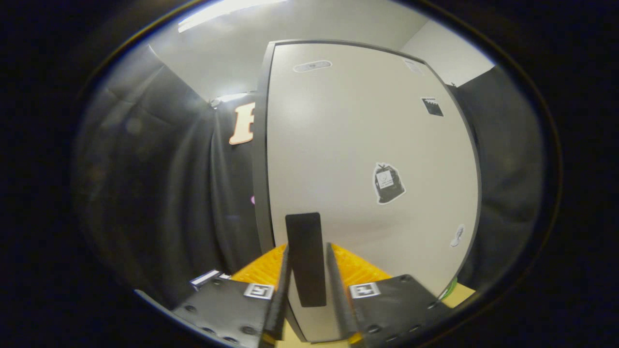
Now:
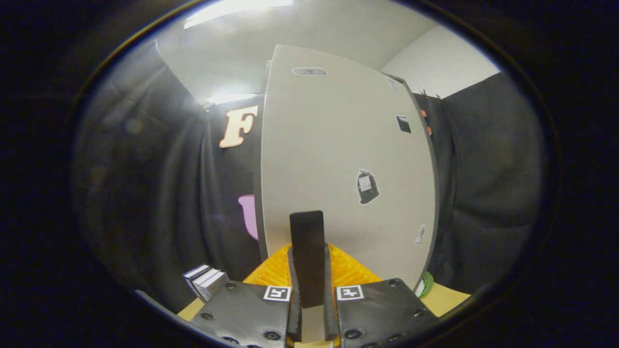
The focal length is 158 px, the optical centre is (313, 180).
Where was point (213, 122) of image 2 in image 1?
[222, 118]
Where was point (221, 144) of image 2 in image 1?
[231, 141]
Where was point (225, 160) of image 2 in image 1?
[236, 157]
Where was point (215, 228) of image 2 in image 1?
[229, 230]
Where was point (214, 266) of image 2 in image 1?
[227, 270]
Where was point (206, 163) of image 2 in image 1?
[216, 161]
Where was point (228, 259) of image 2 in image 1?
[243, 263]
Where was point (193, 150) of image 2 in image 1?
[202, 148]
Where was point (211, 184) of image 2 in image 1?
[222, 183]
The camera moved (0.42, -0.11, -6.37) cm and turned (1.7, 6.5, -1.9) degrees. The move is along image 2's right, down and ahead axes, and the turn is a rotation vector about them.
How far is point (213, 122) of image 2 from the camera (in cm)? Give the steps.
Same point in image 1: (222, 118)
Lens distortion: too large to triangulate
Depth ~ 74.4 cm
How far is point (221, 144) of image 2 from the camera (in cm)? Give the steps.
Same point in image 1: (231, 141)
Lens distortion: too large to triangulate
Depth ~ 71.0 cm
